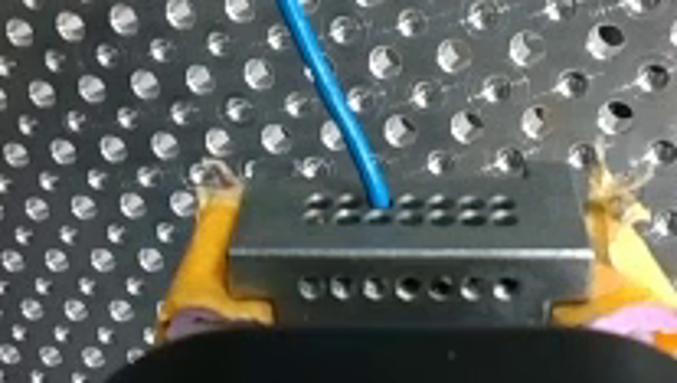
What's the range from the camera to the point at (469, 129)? 0.265 meters
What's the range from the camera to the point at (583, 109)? 0.245 meters
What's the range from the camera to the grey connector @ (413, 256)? 0.115 meters
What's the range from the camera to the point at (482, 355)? 0.085 meters
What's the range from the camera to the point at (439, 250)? 0.114 meters
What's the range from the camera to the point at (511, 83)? 0.250 meters
